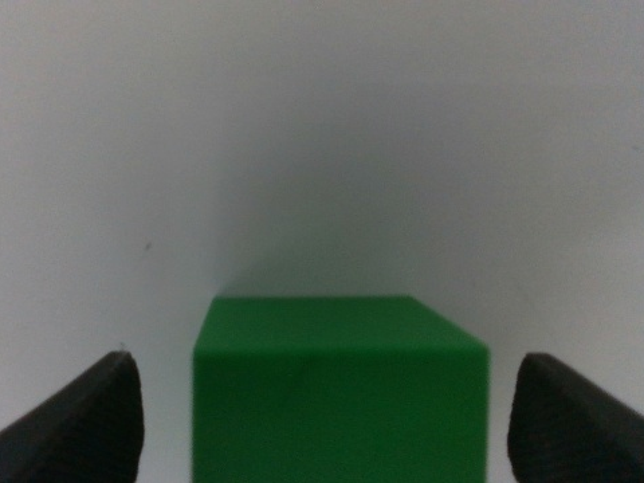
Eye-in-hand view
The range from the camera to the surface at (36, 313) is 14.5 cm.
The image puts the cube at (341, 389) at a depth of 11.8 cm.
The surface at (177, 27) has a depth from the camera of 14.6 cm.
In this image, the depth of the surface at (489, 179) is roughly 16.0 cm.
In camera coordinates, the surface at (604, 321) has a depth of 16.7 cm.
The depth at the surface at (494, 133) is 16.1 cm.
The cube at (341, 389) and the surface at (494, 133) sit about 8.2 cm from each other.
